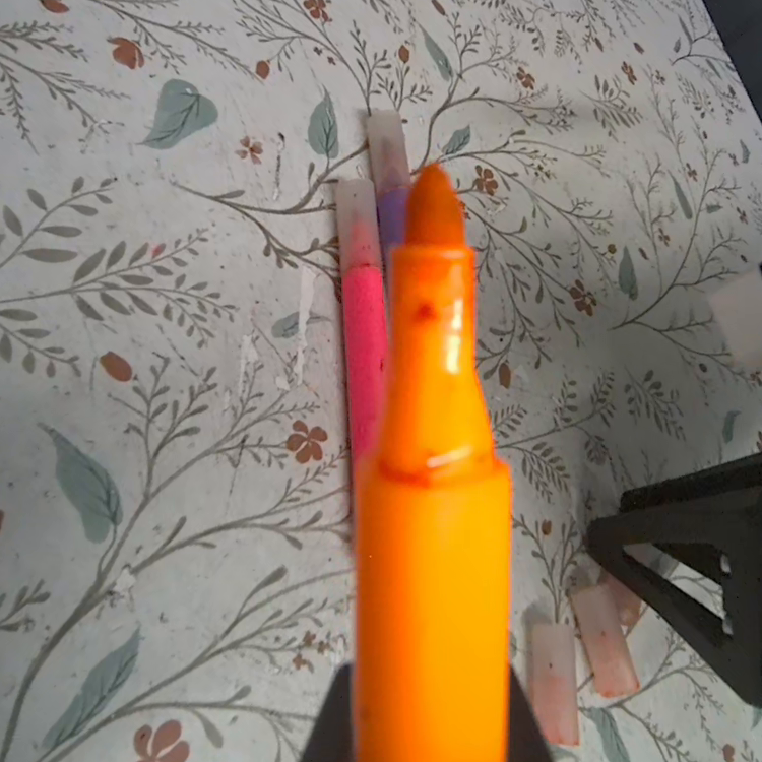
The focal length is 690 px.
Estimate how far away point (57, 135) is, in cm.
20.7
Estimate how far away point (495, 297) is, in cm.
30.6
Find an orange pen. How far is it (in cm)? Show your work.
Pixel: (430, 597)
Edges: (356, 542), (511, 544)
Size in pixels = sqrt((511 - 356)^2 + (544 - 542)^2) = 155 px
True size: about 1.4 cm
Depth = focal length * true size / size in pixels = 690 * 1.4 / 155 = 6.2 cm
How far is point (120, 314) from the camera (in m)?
0.200
